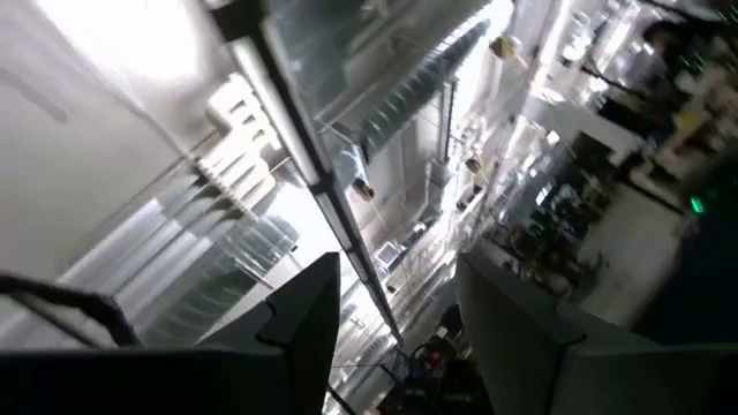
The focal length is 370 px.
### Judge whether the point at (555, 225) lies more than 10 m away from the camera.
nope

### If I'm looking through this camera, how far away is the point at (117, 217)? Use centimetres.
190.1 cm

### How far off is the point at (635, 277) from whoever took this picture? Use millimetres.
4198 mm

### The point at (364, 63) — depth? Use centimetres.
298.3 cm

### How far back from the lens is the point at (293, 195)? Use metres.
2.805 m

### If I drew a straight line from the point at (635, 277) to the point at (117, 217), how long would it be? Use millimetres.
4945 mm

